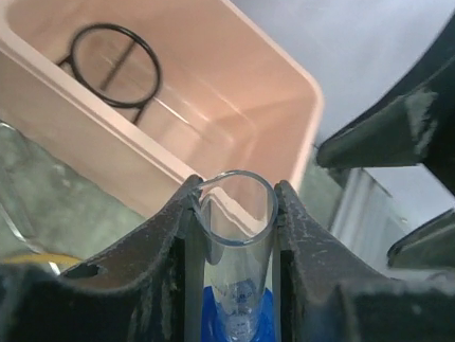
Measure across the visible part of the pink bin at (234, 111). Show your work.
Real size: about 22.7 cm
Opposite edges: (74, 168), (228, 0)
Size in the image = sqrt((228 - 74)^2 + (168 - 0)^2) = 228 px
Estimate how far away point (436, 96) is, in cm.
23.8
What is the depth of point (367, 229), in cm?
70.1
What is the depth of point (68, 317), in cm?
3.2
